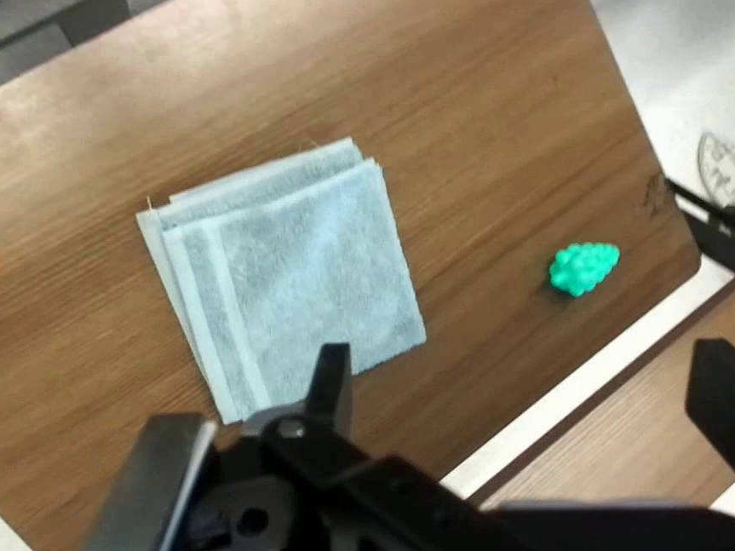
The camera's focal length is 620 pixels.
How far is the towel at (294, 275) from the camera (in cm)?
48.5
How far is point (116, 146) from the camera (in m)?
0.445
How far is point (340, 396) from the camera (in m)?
0.134
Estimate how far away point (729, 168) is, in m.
1.418
